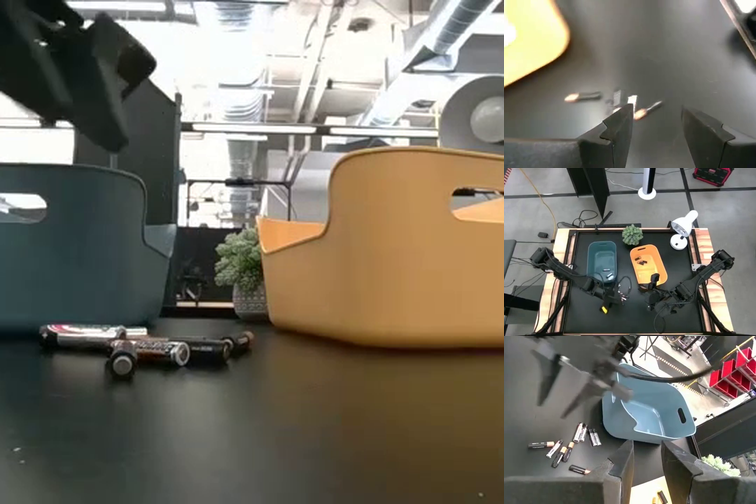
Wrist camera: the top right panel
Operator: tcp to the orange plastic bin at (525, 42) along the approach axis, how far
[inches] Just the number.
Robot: 3.0
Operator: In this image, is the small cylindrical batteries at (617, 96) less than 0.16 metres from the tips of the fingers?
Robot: yes
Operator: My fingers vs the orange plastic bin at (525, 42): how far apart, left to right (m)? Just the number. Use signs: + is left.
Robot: +0.142
